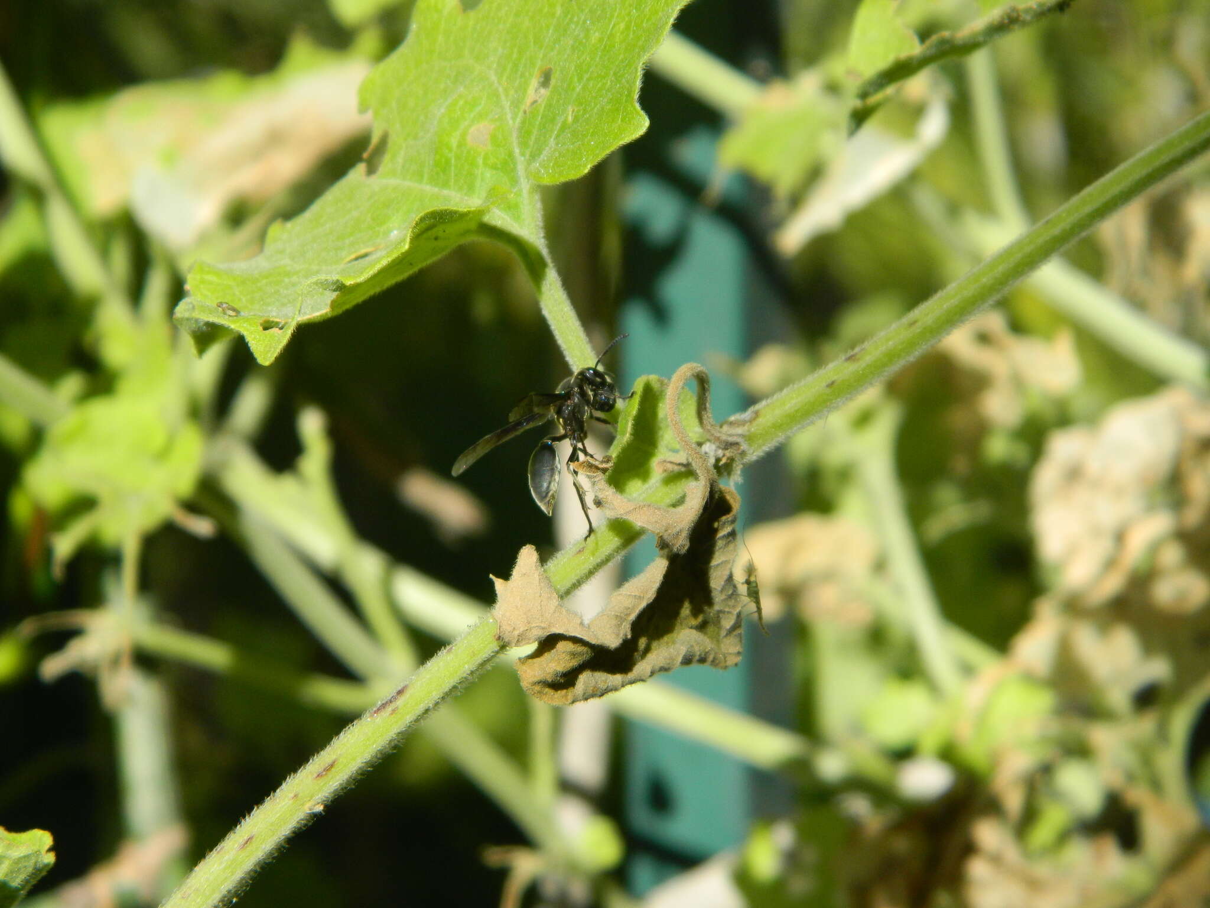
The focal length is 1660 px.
I'm trying to figure out if the green leaf near (x=205, y=139) or the black wasp near (x=571, y=426) is closer to the camera. Which? Tell me briefly. The black wasp.
Estimate the actual length of the black wasp near (x=571, y=426). No need to be exact. Tell me briefly. close to 15 mm
Calculate the distance from the green leaf near (x=205, y=139) to the black wasp near (x=571, y=426). No need to be exact. Tell me briefly. 53 mm
